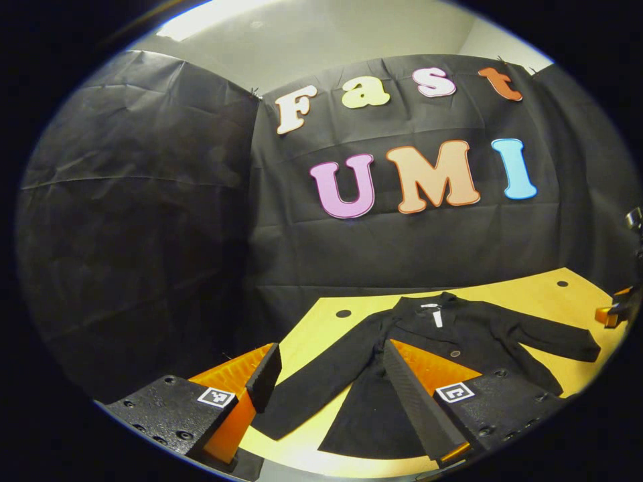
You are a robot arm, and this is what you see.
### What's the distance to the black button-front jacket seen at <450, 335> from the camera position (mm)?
395 mm.

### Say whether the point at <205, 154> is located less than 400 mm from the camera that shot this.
No.

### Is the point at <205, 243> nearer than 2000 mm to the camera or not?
Yes.

